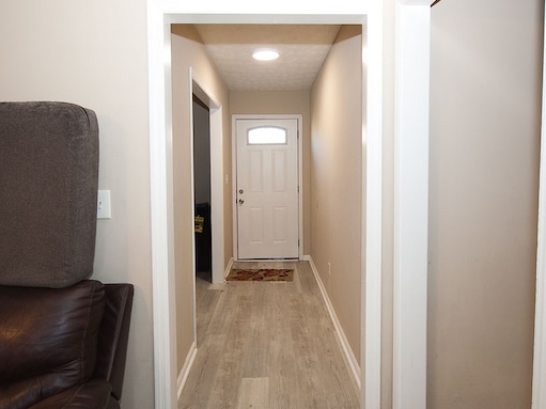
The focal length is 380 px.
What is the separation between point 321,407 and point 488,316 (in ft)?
3.54

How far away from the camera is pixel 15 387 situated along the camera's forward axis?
122 cm

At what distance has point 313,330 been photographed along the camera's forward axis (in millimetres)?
3274

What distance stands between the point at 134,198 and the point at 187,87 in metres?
1.39

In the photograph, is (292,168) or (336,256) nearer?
(336,256)

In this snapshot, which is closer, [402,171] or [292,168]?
[402,171]

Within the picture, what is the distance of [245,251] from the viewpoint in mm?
5742

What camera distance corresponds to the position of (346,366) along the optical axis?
8.71 ft

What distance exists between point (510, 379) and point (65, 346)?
1.97 metres

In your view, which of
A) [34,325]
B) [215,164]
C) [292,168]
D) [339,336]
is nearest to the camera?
[34,325]

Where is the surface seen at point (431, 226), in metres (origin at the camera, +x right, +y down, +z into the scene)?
(0.72, 0.10, 1.75)

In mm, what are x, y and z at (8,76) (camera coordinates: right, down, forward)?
(-1132, -547, 1552)

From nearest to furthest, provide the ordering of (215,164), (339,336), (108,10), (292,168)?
1. (108,10)
2. (339,336)
3. (215,164)
4. (292,168)

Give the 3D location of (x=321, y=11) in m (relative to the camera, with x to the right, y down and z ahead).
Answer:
(0.20, -0.81, 1.57)

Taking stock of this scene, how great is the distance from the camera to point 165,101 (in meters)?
1.57

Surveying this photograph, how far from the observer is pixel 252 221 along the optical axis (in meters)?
5.71

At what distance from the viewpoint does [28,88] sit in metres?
1.56

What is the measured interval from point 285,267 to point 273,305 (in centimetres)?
153

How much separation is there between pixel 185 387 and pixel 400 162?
6.37 feet

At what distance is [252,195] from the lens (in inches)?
223

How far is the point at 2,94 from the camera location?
1556 mm

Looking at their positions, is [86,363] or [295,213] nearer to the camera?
[86,363]

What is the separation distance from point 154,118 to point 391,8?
111 centimetres
